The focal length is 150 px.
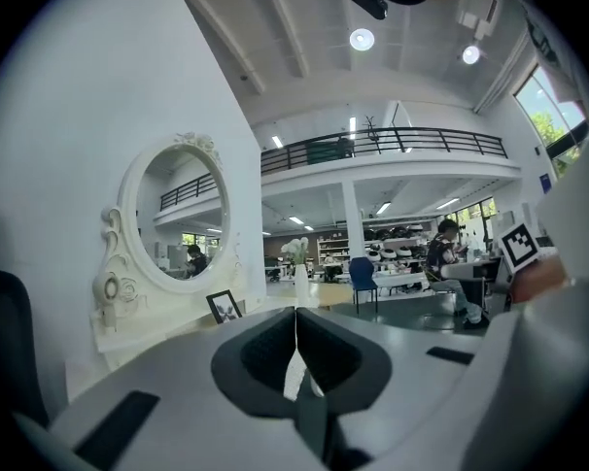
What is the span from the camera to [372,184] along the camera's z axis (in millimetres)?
3105

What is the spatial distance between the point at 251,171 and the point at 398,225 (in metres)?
3.016

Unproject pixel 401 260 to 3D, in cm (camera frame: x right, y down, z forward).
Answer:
(208.0, 49.4, 245.6)

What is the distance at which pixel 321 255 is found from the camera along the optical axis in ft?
19.692

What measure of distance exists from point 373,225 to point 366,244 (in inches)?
17.63

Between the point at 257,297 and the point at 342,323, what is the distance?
0.699 m

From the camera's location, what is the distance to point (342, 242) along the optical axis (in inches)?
227.32

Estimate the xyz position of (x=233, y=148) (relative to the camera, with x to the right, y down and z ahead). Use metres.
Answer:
(-0.392, -0.568, 0.822)

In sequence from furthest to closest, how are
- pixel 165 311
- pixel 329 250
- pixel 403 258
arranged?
1. pixel 329 250
2. pixel 403 258
3. pixel 165 311

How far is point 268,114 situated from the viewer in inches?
137.02

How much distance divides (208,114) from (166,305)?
3.043ft

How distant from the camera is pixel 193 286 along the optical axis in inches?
19.06

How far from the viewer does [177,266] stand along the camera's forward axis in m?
0.463

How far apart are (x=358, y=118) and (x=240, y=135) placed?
4.454m

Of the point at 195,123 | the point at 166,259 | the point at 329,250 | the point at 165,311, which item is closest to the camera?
the point at 165,311

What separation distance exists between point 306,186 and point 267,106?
2900 millimetres

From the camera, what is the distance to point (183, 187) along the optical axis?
52.6 centimetres

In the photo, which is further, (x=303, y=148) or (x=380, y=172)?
(x=303, y=148)

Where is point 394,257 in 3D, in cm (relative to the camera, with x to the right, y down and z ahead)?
(194.1, 44.0, 252.7)

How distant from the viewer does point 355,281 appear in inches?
92.62

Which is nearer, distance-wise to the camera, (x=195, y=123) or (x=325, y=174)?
(x=195, y=123)

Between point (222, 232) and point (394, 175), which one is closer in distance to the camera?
point (222, 232)

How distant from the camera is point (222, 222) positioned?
0.737 m
